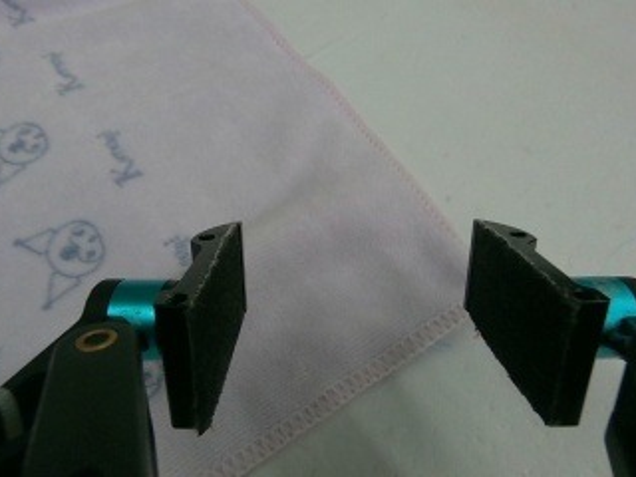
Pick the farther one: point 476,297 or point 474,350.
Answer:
Point 474,350.
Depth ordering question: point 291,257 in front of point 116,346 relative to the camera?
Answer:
No.
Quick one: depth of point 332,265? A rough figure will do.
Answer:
5 inches.
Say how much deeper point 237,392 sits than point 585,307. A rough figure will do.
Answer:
2 inches.
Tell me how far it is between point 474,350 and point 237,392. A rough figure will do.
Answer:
3 inches.
